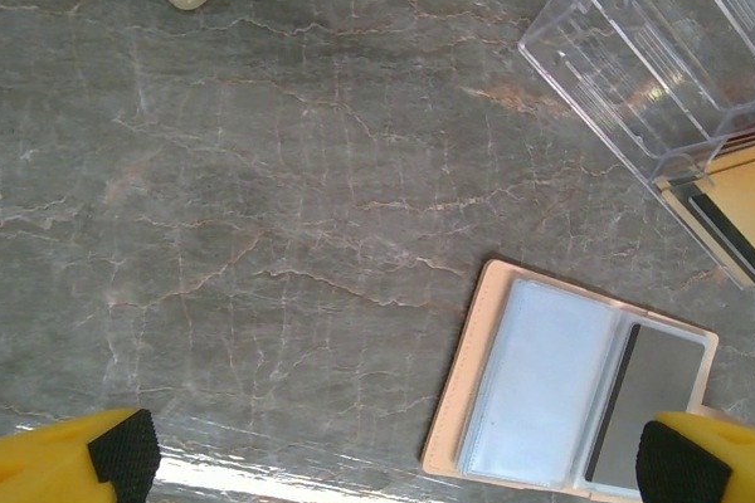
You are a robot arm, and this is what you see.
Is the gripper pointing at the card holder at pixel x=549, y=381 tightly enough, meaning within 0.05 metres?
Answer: nope
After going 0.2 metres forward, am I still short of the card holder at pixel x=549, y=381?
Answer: nope
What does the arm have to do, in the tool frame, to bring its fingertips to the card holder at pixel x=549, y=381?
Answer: 0.074 metres to the right, 0.090 metres down, 0.121 metres forward
